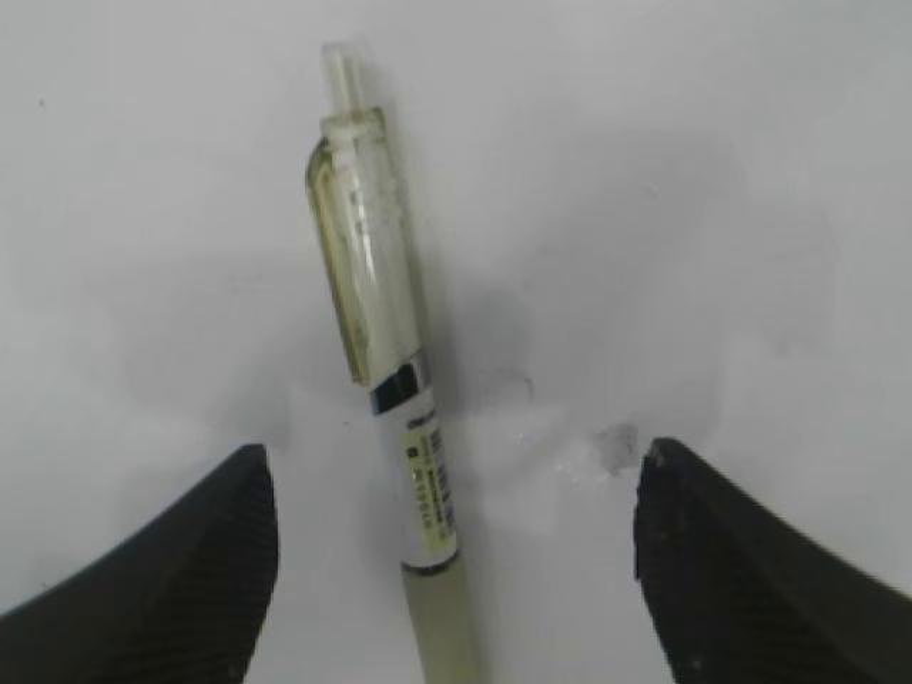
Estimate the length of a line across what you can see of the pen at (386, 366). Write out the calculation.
True size ≈ 1.4 cm
Edge pixels: (352, 375), (425, 358)
Size in pixels = √((425 − 352)² + (375 − 358)²) = 75 px
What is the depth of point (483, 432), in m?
0.137
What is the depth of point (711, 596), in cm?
9.0
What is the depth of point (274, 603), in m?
0.150
